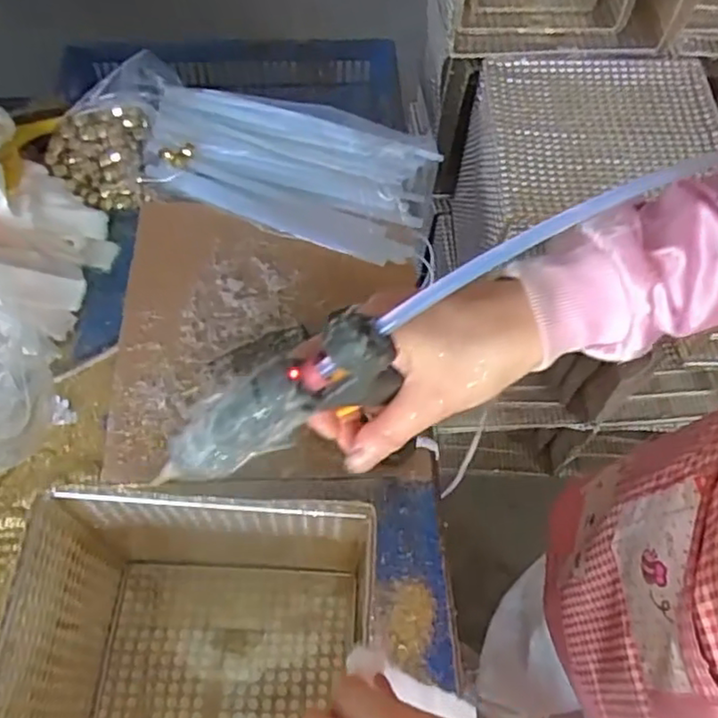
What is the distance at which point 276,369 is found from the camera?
11.36 inches

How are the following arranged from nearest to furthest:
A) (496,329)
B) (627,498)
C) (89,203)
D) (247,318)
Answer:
1. (496,329)
2. (627,498)
3. (247,318)
4. (89,203)

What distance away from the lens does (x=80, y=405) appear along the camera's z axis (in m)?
0.661

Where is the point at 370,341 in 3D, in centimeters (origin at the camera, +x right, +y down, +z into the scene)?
(0.5, -0.7, 26.9)

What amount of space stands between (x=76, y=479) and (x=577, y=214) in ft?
1.715

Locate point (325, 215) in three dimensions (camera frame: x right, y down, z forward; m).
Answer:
(-0.039, -0.169, 0.769)

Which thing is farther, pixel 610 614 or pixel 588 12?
pixel 588 12

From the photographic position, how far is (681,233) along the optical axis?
1.020ft

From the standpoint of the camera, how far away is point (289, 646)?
0.542m

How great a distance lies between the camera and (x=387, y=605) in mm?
567

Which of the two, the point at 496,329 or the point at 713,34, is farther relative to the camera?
the point at 713,34

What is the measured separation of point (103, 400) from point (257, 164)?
342mm

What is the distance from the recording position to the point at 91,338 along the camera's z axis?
2.318ft

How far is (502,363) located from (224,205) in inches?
22.26

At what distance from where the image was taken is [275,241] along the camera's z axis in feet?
2.463

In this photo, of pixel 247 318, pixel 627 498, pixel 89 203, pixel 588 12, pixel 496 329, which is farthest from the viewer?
pixel 588 12

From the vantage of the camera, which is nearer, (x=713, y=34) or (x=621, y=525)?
(x=621, y=525)

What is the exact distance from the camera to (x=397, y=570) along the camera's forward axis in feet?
1.876

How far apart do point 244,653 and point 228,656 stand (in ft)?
0.043

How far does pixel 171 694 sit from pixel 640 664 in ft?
1.328

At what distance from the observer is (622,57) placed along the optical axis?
33.46 inches

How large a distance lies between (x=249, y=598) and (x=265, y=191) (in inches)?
18.50

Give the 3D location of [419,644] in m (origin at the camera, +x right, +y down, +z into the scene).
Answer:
(0.050, 0.237, 0.544)
